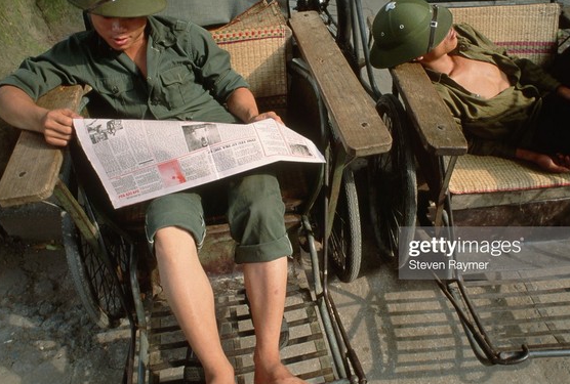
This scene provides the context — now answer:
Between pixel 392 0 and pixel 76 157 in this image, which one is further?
pixel 392 0

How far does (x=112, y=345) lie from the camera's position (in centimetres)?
243

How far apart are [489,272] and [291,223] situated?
1.18 meters

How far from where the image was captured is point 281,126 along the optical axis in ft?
6.49

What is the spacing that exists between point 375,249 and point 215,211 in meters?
1.11

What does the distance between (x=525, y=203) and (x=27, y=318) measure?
2458mm

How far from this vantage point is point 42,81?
1987 millimetres

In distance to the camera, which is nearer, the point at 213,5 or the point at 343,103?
the point at 343,103

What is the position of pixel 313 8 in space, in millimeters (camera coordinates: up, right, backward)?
(1466, 225, -3889)

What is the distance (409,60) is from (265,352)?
1.39 m

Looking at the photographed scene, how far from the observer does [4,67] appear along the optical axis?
277 cm

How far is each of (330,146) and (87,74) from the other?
107 cm

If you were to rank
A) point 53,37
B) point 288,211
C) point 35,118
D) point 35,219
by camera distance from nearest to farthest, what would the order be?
point 35,118 → point 288,211 → point 35,219 → point 53,37

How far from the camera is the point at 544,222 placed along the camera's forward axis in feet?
7.97

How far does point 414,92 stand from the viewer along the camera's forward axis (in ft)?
6.68

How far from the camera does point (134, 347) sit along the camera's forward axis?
6.71ft

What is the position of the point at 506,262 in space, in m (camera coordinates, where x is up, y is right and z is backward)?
(-0.36, 1.13, -2.50)

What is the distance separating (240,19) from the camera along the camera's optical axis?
2.50 meters

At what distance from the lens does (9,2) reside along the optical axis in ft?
9.68

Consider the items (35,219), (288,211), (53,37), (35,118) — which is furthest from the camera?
(53,37)

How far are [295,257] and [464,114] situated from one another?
3.42 ft

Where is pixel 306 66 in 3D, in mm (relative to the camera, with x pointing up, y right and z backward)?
(580, 97, -2257)

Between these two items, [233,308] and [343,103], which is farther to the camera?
[233,308]
